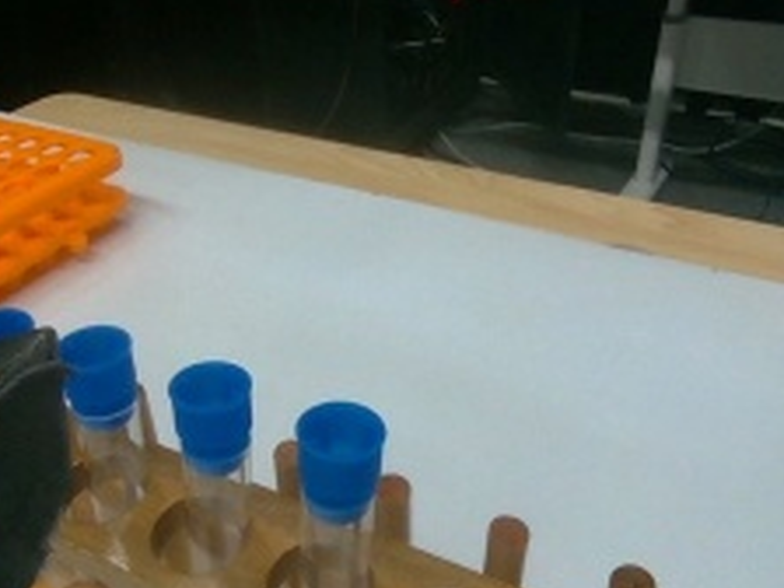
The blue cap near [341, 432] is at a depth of 144 millimetres.
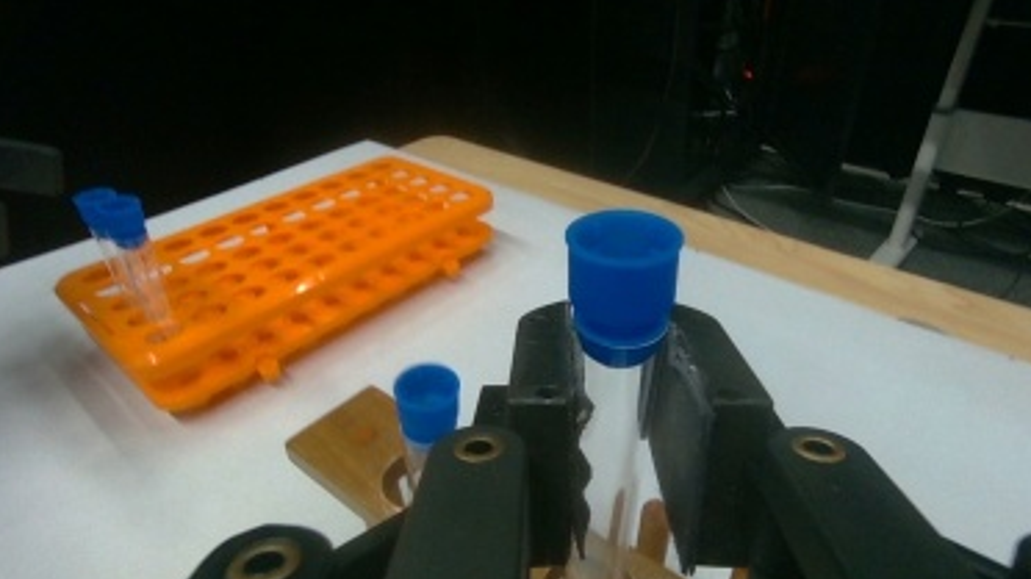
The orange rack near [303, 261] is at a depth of 353 millimetres.
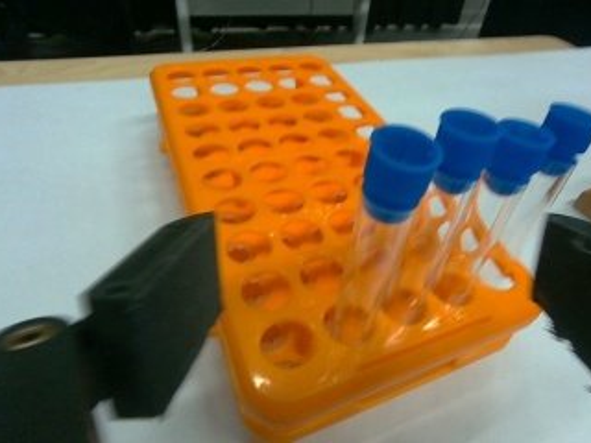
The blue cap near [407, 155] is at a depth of 93 millimetres.
